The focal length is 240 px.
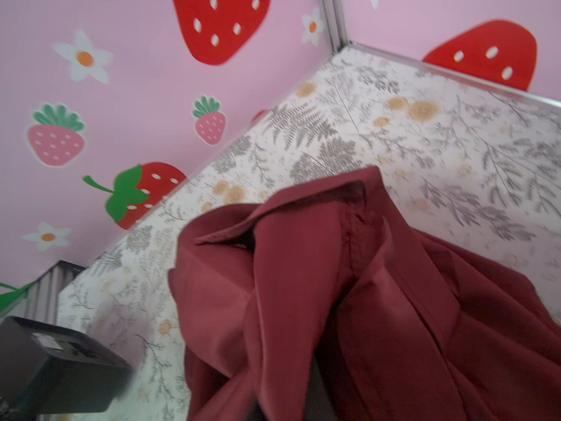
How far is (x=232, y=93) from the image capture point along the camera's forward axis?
472 millimetres

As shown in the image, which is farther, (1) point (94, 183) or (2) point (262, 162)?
(1) point (94, 183)

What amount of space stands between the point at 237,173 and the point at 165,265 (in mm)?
179

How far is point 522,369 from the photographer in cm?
15.2

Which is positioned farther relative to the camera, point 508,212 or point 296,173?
point 296,173

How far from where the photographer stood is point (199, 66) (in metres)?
0.418

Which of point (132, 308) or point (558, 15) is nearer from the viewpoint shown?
point (558, 15)

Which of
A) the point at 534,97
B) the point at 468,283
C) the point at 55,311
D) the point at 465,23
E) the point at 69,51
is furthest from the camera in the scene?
the point at 55,311

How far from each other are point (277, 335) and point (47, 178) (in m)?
0.508

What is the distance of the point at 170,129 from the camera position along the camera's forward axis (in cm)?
45.6

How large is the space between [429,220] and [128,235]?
1.606ft

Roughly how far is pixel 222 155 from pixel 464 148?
1.247 ft

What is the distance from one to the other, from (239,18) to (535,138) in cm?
45.3

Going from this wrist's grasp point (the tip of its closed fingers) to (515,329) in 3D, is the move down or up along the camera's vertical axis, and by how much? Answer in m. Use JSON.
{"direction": "down", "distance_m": 0.033}

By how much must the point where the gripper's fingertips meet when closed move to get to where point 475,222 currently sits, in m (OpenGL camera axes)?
(0.196, 0.037, -0.135)

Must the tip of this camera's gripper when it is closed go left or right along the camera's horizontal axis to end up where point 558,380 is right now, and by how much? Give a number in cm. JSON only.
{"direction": "right", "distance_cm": 17.3}

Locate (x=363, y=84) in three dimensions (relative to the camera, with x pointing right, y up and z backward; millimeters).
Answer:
(143, 202, -393)

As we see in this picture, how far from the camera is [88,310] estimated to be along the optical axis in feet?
1.320

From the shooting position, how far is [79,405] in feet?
0.856

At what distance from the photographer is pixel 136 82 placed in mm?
389

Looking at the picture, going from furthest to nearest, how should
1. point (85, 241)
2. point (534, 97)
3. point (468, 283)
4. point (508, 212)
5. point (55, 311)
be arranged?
point (85, 241), point (55, 311), point (534, 97), point (508, 212), point (468, 283)

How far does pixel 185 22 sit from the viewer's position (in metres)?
0.373

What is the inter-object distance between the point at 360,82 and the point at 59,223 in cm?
59.4

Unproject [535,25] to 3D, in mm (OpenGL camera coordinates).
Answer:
(285, 194, -245)

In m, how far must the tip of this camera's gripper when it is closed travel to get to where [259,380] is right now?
0.026

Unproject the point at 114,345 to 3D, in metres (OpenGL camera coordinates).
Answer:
(-0.233, -0.177, -0.347)

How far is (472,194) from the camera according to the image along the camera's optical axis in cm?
24.4
